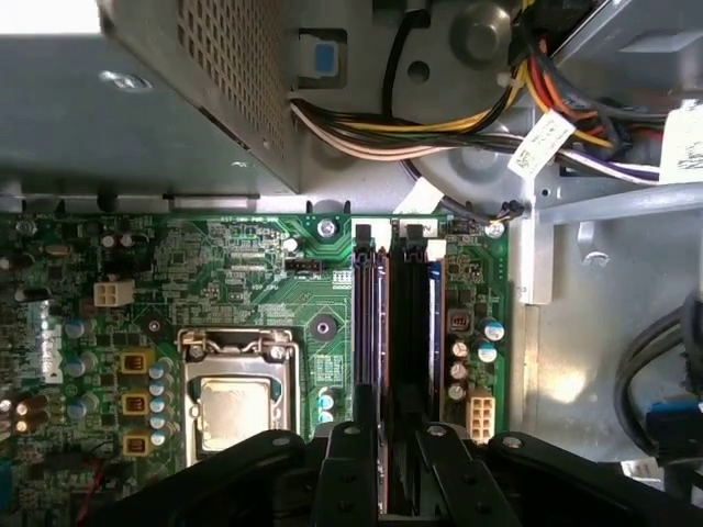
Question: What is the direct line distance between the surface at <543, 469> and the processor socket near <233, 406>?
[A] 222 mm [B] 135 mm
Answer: B

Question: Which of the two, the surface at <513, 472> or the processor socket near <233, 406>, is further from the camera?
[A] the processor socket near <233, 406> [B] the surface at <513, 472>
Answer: A

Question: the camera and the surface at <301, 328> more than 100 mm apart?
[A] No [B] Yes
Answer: B

